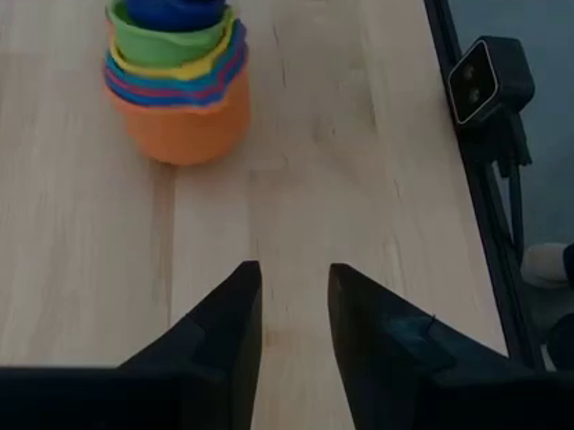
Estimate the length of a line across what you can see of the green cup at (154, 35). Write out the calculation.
Physical span ≈ 5.1 cm
Endpoints: (115, 33), (218, 40)
Apparent span = sqrt((218 - 115)^2 + (40 - 33)^2) = 103 px
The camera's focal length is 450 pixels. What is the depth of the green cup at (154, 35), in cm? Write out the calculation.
Depth = focal length * physical span / apparent span = 450 * 5.1 / 103 = 22.3 cm
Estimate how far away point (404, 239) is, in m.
0.29
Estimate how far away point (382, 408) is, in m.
0.07
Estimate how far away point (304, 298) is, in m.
0.27
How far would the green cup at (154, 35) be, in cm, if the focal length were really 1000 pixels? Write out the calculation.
Depth = focal length * physical span / apparent span = 1000 * 5.1 / 103 = 49.5 cm
